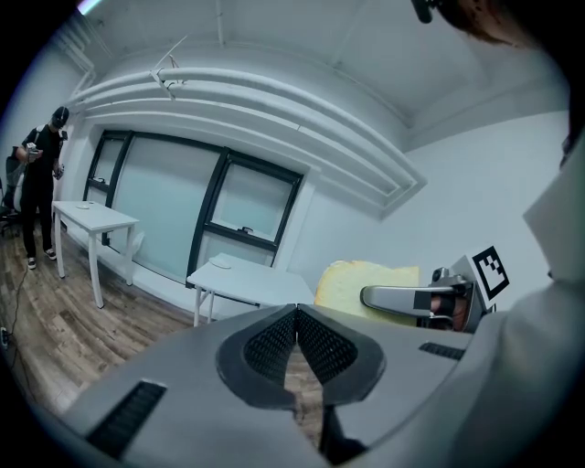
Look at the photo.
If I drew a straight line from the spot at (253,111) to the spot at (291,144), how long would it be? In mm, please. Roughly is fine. Approximately 455 millimetres.
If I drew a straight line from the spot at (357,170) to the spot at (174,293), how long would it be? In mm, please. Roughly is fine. Close to 2380 millimetres.
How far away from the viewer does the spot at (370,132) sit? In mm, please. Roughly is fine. 771 millimetres from the camera.
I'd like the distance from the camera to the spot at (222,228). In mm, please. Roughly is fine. 1378 millimetres from the camera.
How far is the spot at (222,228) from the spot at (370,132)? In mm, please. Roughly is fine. Looks like 1590 millimetres.
